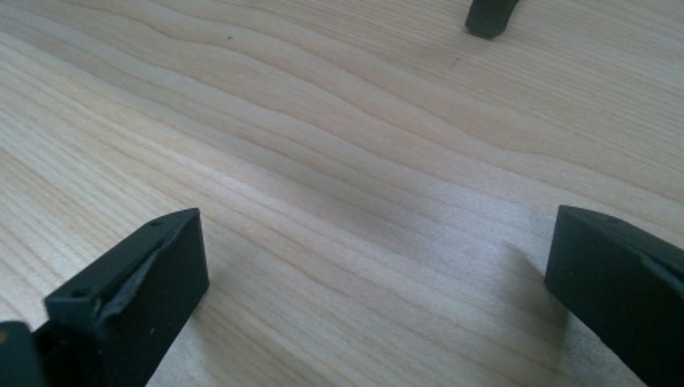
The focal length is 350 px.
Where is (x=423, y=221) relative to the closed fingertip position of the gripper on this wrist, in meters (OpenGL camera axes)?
(0.023, -0.005, -0.025)

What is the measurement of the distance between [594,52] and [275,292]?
19.7 centimetres

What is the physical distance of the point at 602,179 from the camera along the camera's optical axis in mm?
144

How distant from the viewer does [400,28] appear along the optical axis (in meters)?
0.19

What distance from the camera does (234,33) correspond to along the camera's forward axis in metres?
0.19

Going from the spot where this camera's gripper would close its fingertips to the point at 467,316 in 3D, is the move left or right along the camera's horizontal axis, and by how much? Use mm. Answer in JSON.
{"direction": "right", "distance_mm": 34}

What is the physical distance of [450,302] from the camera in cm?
12.2

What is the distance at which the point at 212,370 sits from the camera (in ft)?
0.37

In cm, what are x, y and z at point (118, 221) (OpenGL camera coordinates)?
(-8.7, -1.1, -13.6)

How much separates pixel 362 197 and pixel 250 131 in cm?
6.0

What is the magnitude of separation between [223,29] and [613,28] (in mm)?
210

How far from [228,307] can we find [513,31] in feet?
0.64

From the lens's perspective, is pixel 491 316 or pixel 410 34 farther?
pixel 410 34

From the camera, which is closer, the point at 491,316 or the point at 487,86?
the point at 491,316

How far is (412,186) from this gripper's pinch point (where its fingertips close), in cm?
4.0

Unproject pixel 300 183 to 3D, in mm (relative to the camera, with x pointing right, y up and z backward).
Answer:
(-17, 4, -146)

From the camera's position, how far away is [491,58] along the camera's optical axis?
177 mm

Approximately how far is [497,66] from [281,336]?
6.33 inches

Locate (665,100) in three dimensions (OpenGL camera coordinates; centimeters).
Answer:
(15.1, 4.3, -16.2)

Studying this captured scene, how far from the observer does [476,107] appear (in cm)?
16.5

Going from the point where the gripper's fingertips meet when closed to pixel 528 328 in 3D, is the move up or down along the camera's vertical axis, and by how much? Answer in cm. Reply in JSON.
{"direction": "down", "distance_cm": 4.0}

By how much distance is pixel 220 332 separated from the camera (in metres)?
0.12

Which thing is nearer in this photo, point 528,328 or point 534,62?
point 528,328

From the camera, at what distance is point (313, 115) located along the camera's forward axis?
0.16 metres

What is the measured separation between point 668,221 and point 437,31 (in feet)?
0.44
